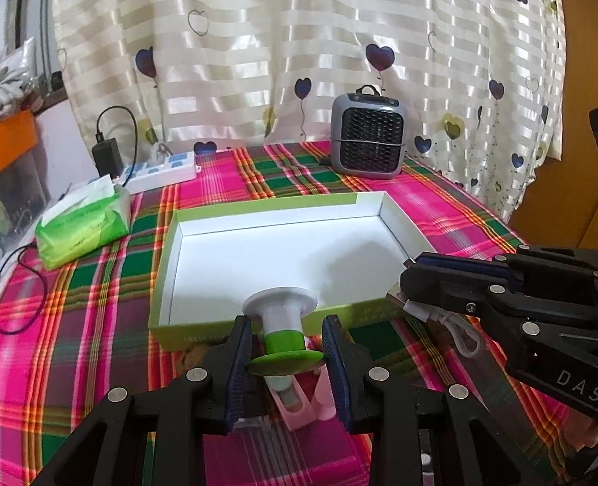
In the comparison between pixel x=315, y=184 and pixel x=119, y=254, the closer to the camera is pixel x=119, y=254.
The distance between the lens and pixel x=350, y=189 is 38.5 centimetres.
The camera sees pixel x=138, y=270 at a depth of 24.2 centimetres.
Along the camera's viewing axis, pixel x=264, y=78 is 43.4 centimetres out.
The depth of pixel x=422, y=46 is 41.0 centimetres.
The real-world distance between pixel x=220, y=97 and pixel x=315, y=184 is approximately 24.7 centimetres.
